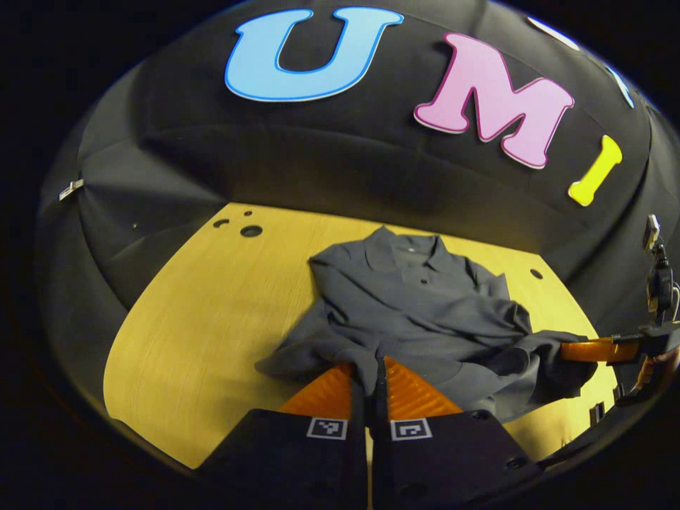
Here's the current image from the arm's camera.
(1) What's the range from the camera to the garment at 414,312 in centimeters? Say it as you would aloud.
Solution: thirty-three centimetres
(2) i need the depth for the table at 201,332
Use centimeters. Say it as you would aloud.
Solution: twenty-eight centimetres
(3) Who's farther from the camera here, point 336,299 or the booth wall at 315,162?
Solution: the booth wall at 315,162
